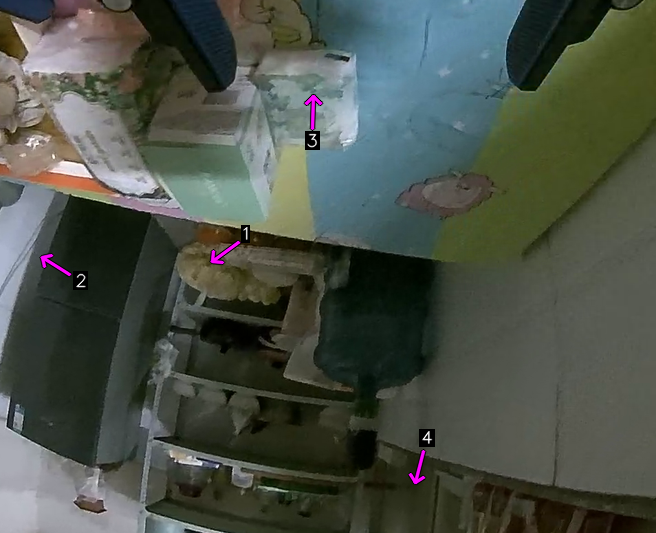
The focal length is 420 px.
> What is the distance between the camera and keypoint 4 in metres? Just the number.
1.26
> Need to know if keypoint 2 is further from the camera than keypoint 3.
Yes
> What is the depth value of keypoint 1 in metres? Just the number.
1.28
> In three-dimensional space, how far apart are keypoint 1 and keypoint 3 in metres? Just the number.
1.11
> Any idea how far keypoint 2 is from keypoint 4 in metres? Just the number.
2.08
